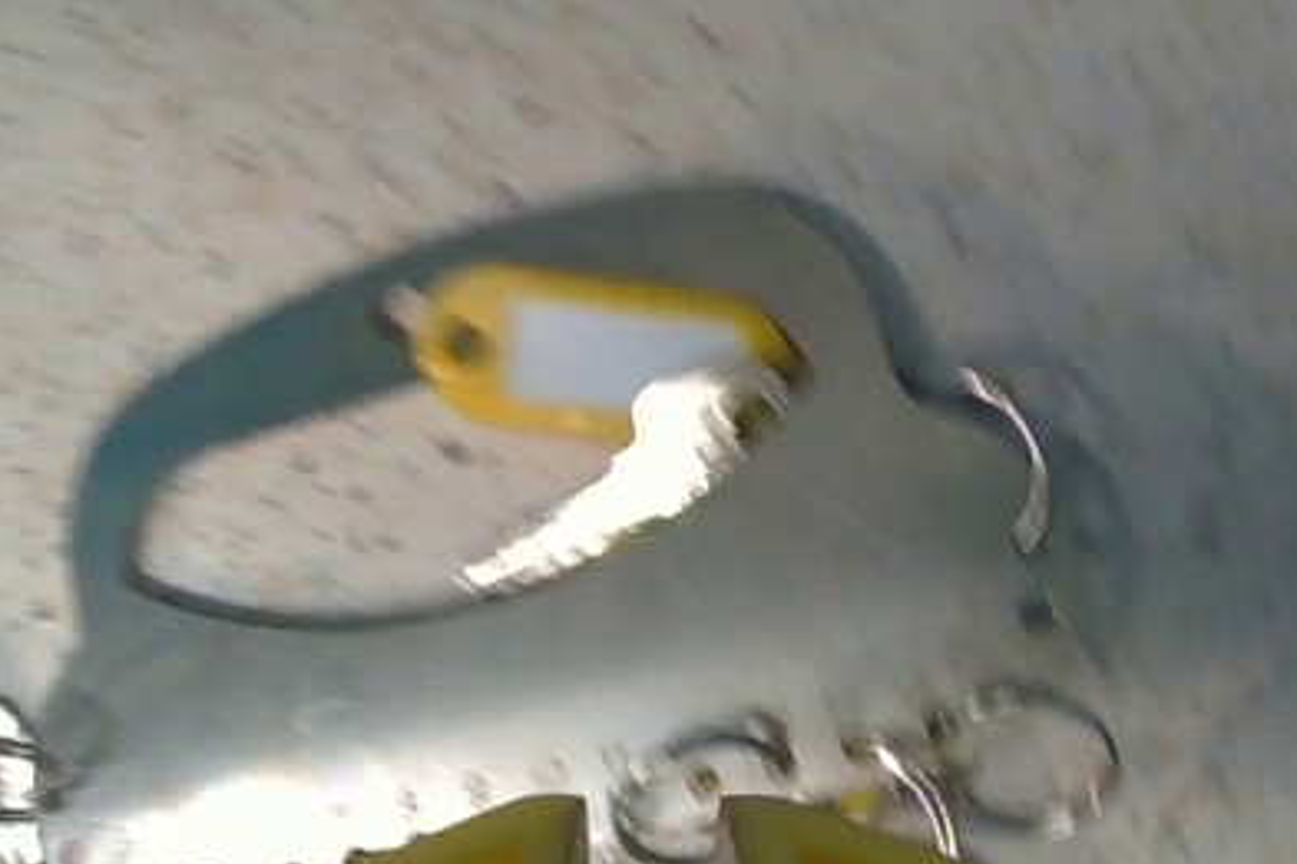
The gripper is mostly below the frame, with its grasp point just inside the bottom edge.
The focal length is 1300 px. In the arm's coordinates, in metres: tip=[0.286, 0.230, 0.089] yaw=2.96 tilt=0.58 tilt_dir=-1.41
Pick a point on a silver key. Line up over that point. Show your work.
Silver key: at (8, 862)
Where the gripper would land: (781, 696)
Error right in the image ≈ -0.118 m
Error up in the image ≈ -0.029 m
Image right, in the arm's axes = (cos(yaw), sin(yaw)) = (cos(2.96), sin(2.96)) = (-0.984, 0.181)
Image up, in the arm's axes = (-sin(yaw), cos(yaw)) = (-0.181, -0.984)
Move = error right × image right + error up × image up = -0.118 × (-0.984, 0.181) + (-0.029) × (-0.181, -0.984) = (0.121, 0.007) m
Goal = tip + move = (0.286, 0.230) + (0.121, 0.007) = (0.407, 0.237) m
Distance to move = √(0.121² + 0.007²) = 0.121 m
Lined up to begin with (within 0.02 m)? 0.121 ≥ 0.02, so no
